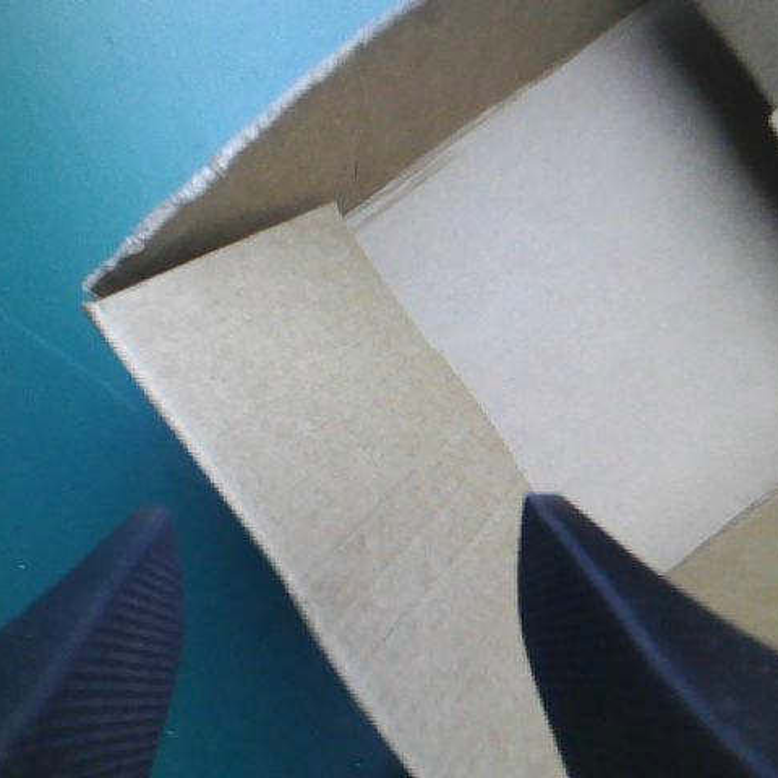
(1) Would you need to slide right to line up with the box near x=517, y=255? Answer yes or no.
Solution: Yes
(2) Suppose you drive the end effector forward by 10 cm. Would you still come up short of the box near x=517, y=255? Answer yes or no.
Solution: Yes
